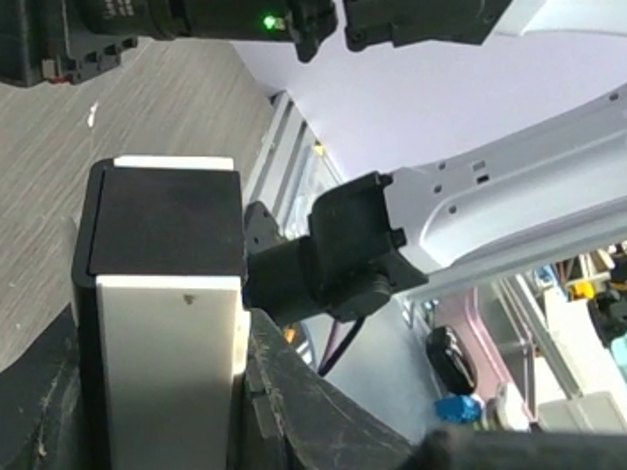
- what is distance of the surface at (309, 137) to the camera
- From the lens, the surface at (309, 137) is about 87.3 cm away.
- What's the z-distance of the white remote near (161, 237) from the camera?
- As far as I can tell, the white remote near (161, 237) is 10.2 cm from the camera.
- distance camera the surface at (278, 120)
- In camera coordinates, the surface at (278, 120) has a depth of 82.3 cm.
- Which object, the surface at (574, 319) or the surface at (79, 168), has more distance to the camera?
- Between the surface at (79, 168) and the surface at (574, 319), the one that lies farther from the camera is the surface at (574, 319).
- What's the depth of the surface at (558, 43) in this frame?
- The surface at (558, 43) has a depth from the camera of 79.8 cm.
